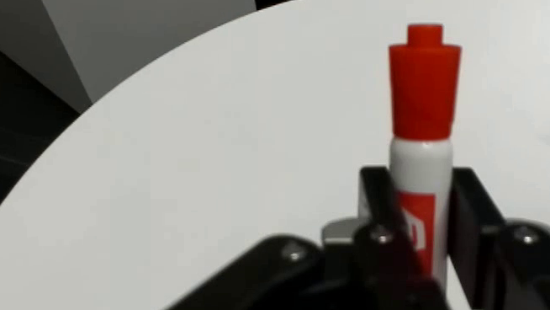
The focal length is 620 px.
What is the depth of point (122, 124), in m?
0.429
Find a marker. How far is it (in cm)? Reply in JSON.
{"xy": [423, 61], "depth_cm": 14.7}
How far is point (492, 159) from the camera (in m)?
0.393
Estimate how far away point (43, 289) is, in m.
0.349
